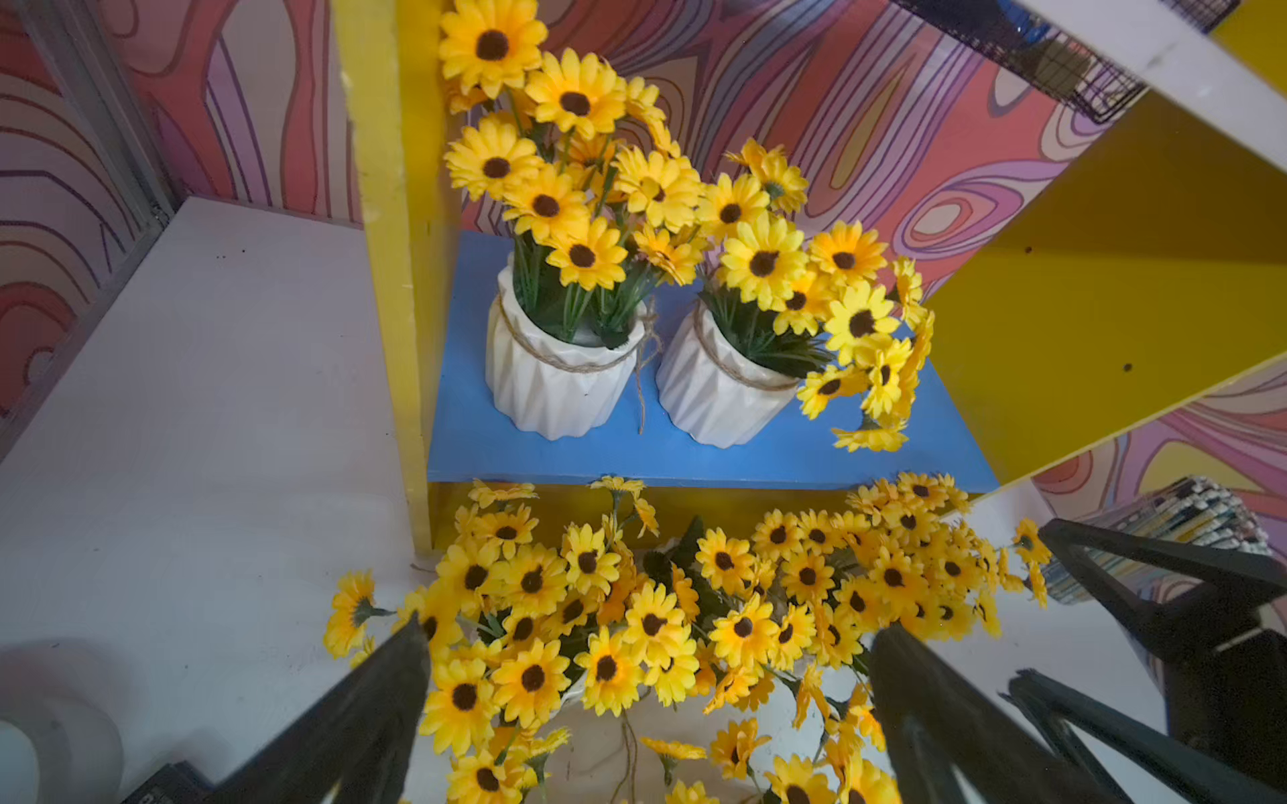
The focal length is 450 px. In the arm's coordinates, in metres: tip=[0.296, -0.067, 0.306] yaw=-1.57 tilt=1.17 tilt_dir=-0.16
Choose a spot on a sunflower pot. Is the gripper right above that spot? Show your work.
Sunflower pot: pixel (721, 394)
Where the gripper would land: (524, 723)
Error right in the image ≈ 0.085 m
Error up in the image ≈ 0.159 m
Image right, in the arm's axes = (cos(yaw), sin(yaw)) = (cos(-1.57), sin(-1.57)) = (0.001, -1.000)
Image up, in the arm's axes = (-sin(yaw), cos(yaw)) = (1.000, 0.001)
Move = error right * image right + error up * image up = 0.085 * (0.001, -1.000) + 0.159 * (1.000, 0.001) = (0.159, -0.085) m
Target = tip + move = (0.296, -0.067) + (0.159, -0.085) = (0.455, -0.152) m
Length of the move = sqrt(0.159^2 + (-0.085)^2) = 0.180 m
Lined up (within 0.02 m)? 0.180 >= 0.02, so no
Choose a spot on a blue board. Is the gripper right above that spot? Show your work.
Blue board: pixel (484, 447)
Where the gripper would land: (524, 723)
Error right in the image ≈ -0.048 m
Error up in the image ≈ 0.125 m
Image right, in the arm's axes = (cos(yaw), sin(yaw)) = (cos(-1.57), sin(-1.57)) = (0.001, -1.000)
Image up, in the arm's axes = (-sin(yaw), cos(yaw)) = (1.000, 0.001)
Move = error right * image right + error up * image up = -0.048 * (0.001, -1.000) + 0.125 * (1.000, 0.001) = (0.125, 0.048) m
Target = tip + move = (0.296, -0.067) + (0.125, 0.048) = (0.421, -0.019) m
Length of the move = sqrt(0.125^2 + 0.048^2) = 0.134 m
Lined up (within 0.02 m)? 0.134 >= 0.02, so no
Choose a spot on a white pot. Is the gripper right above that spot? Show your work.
White pot: pixel (556, 403)
Where the gripper would land: (524, 723)
Error right in the image ≈ -0.014 m (as if seen from straight overhead; perspective puts the point's pixel right of the landing spot)
Error up in the image ≈ 0.135 m
Image right, in the arm's axes = (cos(yaw), sin(yaw)) = (cos(-1.57), sin(-1.57)) = (0.001, -1.000)
Image up, in the arm's axes = (-sin(yaw), cos(yaw)) = (1.000, 0.001)
Move = error right * image right + error up * image up = -0.014 * (0.001, -1.000) + 0.135 * (1.000, 0.001) = (0.135, 0.014) m
Target = tip + move = (0.296, -0.067) + (0.135, 0.014) = (0.431, -0.053) m
Length of the move = sqrt(0.135^2 + 0.014^2) = 0.136 m
Lined up (within 0.02 m)? 0.136 >= 0.02, so no
